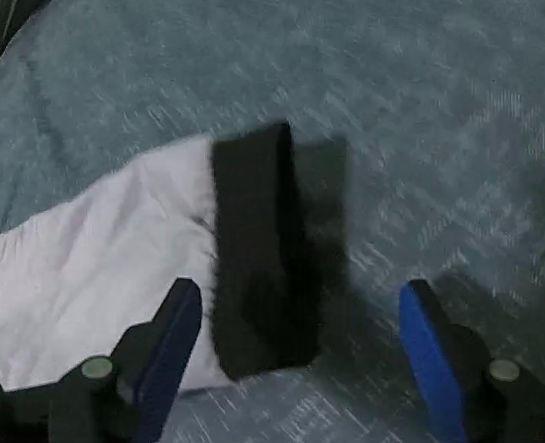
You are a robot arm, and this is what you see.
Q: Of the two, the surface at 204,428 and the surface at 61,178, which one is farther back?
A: the surface at 61,178
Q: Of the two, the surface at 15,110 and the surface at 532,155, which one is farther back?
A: the surface at 15,110
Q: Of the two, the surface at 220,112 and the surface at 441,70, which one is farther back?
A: the surface at 220,112
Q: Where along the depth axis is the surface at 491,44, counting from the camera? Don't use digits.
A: sixteen centimetres
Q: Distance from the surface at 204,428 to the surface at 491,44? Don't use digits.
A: twenty-three centimetres
